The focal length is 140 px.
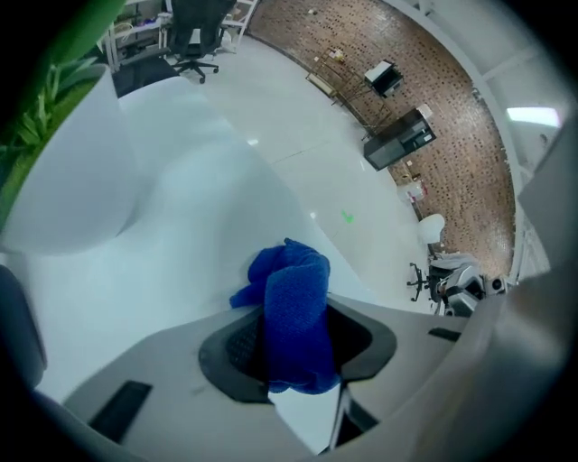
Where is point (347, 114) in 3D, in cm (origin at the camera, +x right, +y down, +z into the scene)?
(112.1, -228.7, 214.7)

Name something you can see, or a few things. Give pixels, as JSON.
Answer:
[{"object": "cloth", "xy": [298, 308]}, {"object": "table", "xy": [135, 271]}]

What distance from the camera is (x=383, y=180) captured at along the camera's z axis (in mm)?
1970

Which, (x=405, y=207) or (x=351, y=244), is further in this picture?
(x=405, y=207)

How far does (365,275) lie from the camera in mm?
1215

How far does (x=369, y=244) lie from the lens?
134.7cm

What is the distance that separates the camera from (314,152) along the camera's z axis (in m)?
1.291

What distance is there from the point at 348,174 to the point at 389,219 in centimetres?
95.0

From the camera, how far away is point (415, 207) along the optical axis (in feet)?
7.959

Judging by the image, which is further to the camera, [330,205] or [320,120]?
[320,120]

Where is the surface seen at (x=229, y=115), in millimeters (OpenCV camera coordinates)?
(-551, -1006, 955)

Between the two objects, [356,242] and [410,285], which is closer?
[356,242]

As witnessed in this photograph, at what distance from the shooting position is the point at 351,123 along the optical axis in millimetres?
2084

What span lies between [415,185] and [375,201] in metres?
1.349

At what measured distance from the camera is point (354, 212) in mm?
1343

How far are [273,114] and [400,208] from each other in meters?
2.487

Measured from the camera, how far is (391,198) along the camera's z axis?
1.953 metres

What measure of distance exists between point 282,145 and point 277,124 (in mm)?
308
